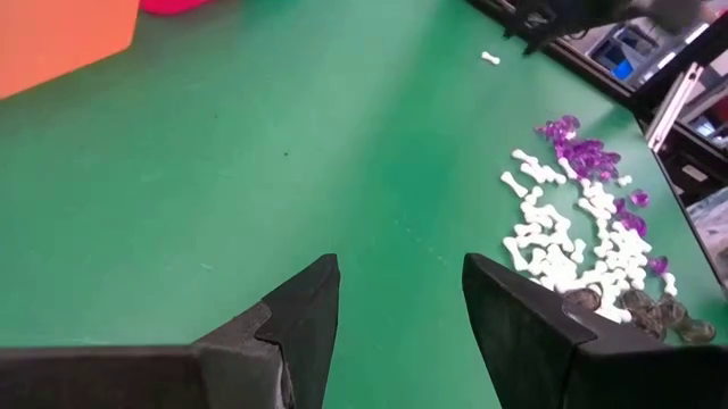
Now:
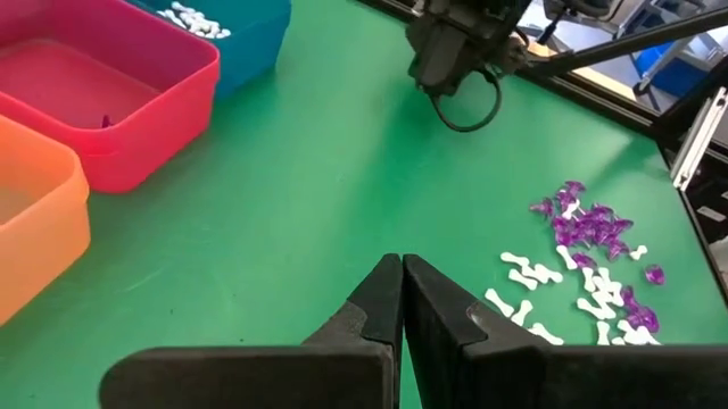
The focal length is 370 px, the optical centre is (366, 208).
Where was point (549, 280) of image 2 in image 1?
[554, 180]
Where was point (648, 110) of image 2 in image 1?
[627, 86]
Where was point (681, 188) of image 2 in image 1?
[654, 149]
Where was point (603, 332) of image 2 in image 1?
[602, 226]
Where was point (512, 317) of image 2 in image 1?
[526, 197]
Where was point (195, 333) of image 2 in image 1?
[238, 141]
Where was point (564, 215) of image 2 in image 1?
[565, 137]
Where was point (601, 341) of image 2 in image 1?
[601, 233]
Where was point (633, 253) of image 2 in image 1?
[620, 180]
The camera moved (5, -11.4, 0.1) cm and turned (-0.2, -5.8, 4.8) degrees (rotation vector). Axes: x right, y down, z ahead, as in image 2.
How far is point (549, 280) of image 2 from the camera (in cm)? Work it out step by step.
Same point in image 1: (554, 180)
Lens distortion: small
Corrected for the turn = (554, 180) rotated by (0.2, 5.8, -4.8) degrees = (601, 159)
Shift in y = 159 - 280 = -121 px
Pixels from centre = 159 - 208 = -49 px
Depth = (focal length × move down - pixels from centre × move ahead) / shift = (370 × (-11.4) - (-49) × 0.1) / (-121) = (-4218 - (-4.9)) / (-121) = -4213.1 / (-121) = 34.8 cm
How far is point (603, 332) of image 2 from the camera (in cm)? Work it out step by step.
Same point in image 1: (602, 226)
Lens distortion: small
Corrected for the turn = (602, 226) rotated by (0.2, 5.8, -4.8) degrees = (659, 203)
Shift in y = 203 - 332 = -129 px
Pixels from centre = 203 - 208 = -5 px
Depth = (focal length × move down - pixels from centre × move ahead) / shift = (370 × (-11.4) - (-5) × 0.1) / (-129) = (-4218 - (-0.5)) / (-129) = -4217.5 / (-129) = 32.7 cm
